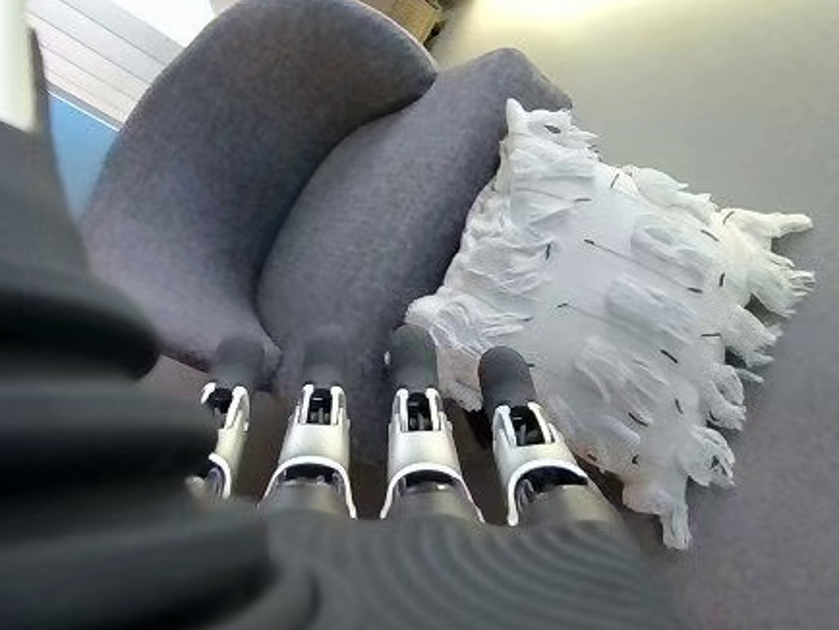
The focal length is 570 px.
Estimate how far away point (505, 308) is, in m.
0.671
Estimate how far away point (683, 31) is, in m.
1.064
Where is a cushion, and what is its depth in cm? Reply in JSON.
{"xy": [625, 294], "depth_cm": 65.5}
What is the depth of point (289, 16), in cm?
99.7
